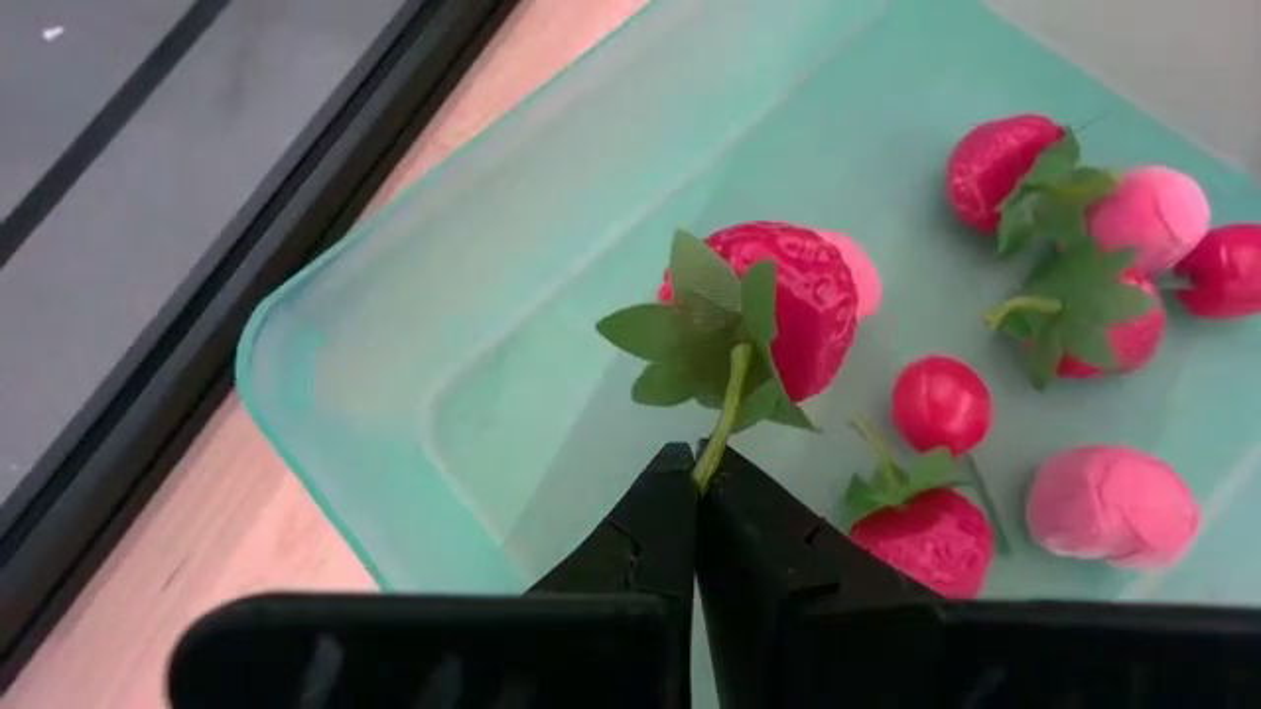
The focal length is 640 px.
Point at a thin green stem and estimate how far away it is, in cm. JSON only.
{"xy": [741, 353], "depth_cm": 10.0}
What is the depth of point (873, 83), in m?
0.214
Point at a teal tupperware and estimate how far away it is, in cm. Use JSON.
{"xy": [751, 109], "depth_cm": 21.4}
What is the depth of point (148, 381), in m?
0.191
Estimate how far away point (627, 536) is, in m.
0.070
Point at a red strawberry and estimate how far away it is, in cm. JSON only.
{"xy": [995, 154], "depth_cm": 17.3}
